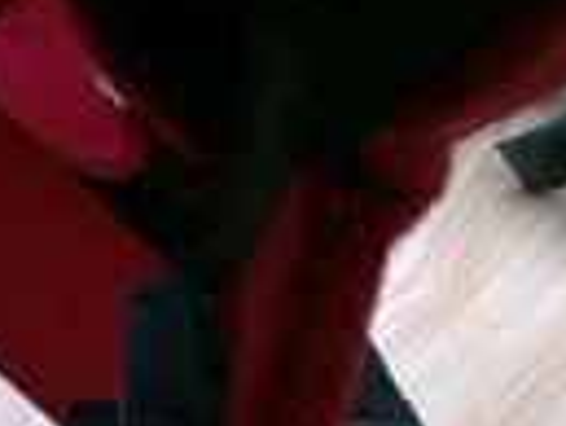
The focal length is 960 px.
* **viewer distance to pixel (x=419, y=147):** 6.4 cm
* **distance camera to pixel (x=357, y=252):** 6.6 cm
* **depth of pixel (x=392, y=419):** 8.3 cm
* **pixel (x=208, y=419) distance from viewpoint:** 8.1 cm
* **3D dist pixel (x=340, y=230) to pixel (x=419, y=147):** 0.7 cm
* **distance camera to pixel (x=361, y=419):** 8.3 cm
